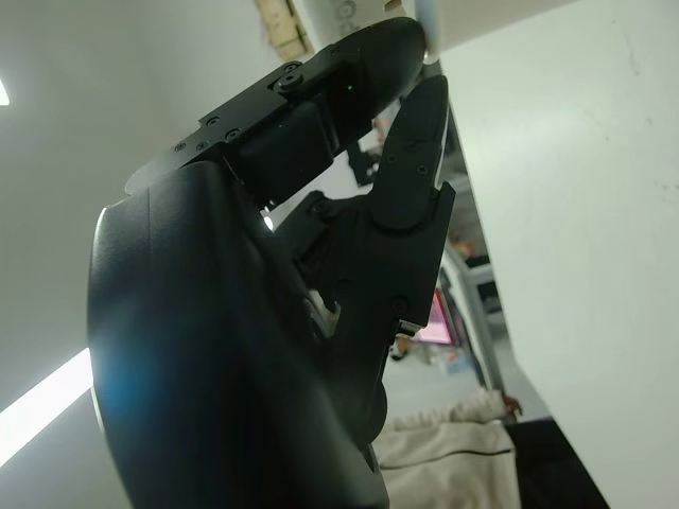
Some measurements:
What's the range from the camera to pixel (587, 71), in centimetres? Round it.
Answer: 18
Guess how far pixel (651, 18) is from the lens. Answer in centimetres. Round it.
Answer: 13
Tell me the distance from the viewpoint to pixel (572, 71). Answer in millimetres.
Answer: 192
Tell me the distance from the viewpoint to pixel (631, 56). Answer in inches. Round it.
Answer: 6
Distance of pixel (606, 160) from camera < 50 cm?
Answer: Yes.
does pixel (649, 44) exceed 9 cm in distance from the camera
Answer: Yes.
